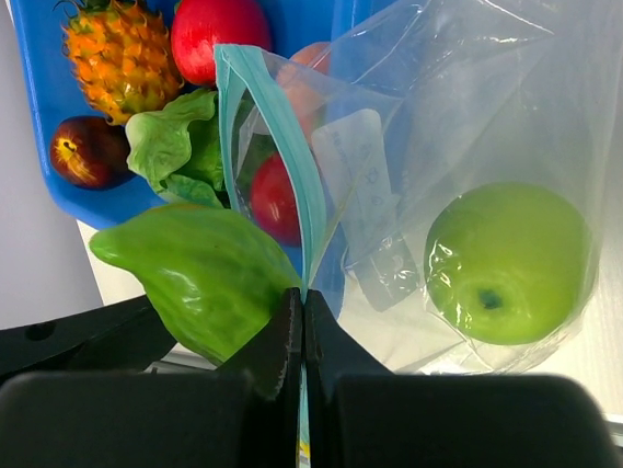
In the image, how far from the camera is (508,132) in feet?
0.885

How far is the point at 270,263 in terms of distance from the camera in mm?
143

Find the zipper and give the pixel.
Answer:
[272,129]

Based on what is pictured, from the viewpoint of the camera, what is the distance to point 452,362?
32.9 centimetres

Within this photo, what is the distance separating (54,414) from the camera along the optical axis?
32 mm

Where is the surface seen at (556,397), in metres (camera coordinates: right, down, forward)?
(0.019, 0.013, 0.033)

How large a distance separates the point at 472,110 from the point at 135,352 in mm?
241

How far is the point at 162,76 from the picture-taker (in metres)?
0.397

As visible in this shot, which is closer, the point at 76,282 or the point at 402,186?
the point at 402,186

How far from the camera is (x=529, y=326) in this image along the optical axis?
0.195m

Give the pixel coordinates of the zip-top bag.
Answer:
(480, 96)

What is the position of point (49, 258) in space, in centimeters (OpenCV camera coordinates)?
(-46.8, 4.3, 75.7)

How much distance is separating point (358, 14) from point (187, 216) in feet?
0.379

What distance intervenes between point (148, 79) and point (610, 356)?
1.373 ft

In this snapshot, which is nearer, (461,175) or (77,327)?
(77,327)

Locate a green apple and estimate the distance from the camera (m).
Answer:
(507,261), 0.192 m

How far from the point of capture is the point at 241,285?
0.432 ft

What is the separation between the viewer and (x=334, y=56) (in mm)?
193

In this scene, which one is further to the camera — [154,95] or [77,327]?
[154,95]
